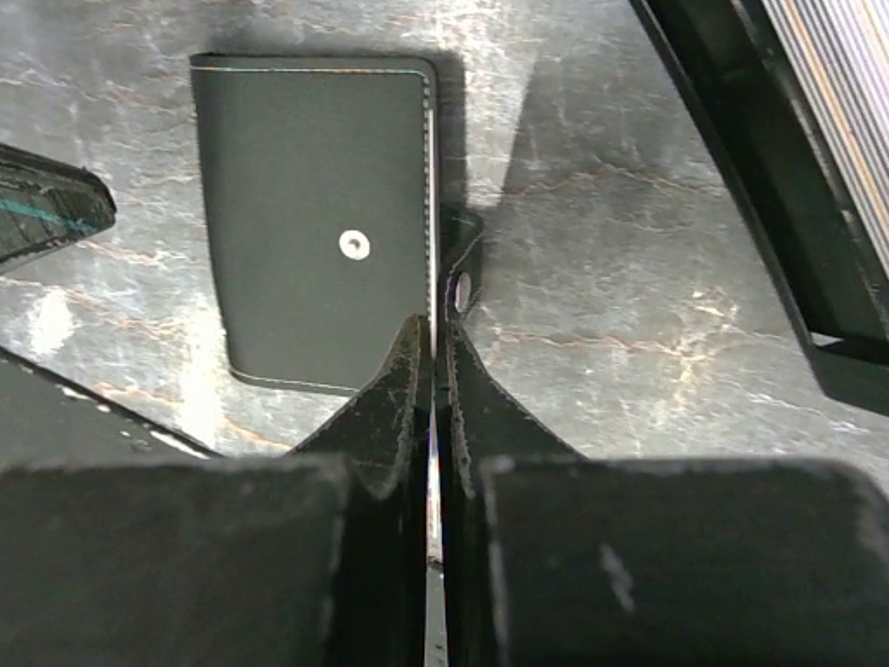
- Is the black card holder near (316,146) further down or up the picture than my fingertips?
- up
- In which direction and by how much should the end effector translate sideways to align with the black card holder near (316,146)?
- left 3.2 cm
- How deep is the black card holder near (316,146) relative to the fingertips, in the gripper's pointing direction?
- 6.3 cm
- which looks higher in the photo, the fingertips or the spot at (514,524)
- the fingertips
